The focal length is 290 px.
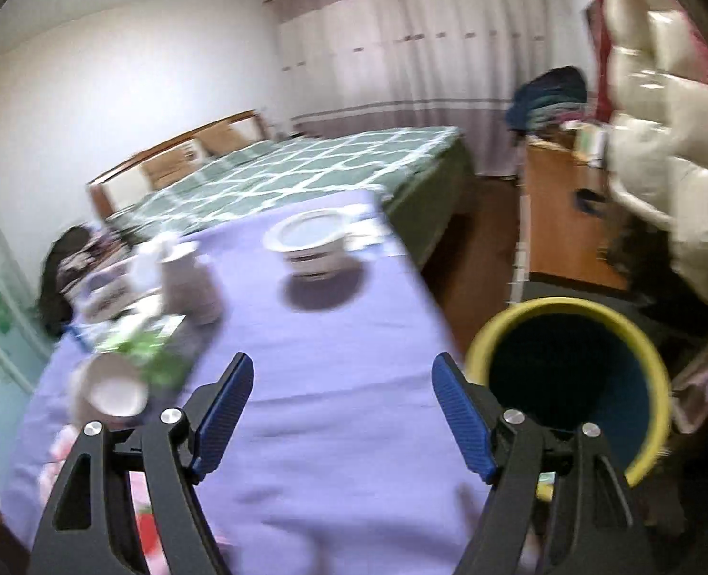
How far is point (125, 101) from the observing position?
4.935ft

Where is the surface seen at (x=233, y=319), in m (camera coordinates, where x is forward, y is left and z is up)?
(0.290, 0.127, -0.035)

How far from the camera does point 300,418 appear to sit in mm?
188

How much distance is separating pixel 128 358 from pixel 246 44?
3.603 metres

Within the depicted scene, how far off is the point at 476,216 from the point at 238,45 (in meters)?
3.033

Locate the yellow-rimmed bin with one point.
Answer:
[650, 352]

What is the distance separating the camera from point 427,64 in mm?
2141

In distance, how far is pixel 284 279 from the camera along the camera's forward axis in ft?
1.089

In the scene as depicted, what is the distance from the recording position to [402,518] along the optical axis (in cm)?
12.0

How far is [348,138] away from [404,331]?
2241 mm

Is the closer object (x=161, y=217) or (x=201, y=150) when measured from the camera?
(x=161, y=217)

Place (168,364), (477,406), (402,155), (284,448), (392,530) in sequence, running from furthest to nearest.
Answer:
(402,155), (168,364), (284,448), (392,530), (477,406)

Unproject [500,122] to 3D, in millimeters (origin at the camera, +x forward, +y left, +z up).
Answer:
(2124, -1360, 1493)

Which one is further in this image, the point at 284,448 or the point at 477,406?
the point at 284,448

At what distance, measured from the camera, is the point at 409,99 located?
2.462m

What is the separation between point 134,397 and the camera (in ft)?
0.563

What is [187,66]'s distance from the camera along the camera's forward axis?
1.854 m

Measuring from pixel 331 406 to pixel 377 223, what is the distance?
254mm
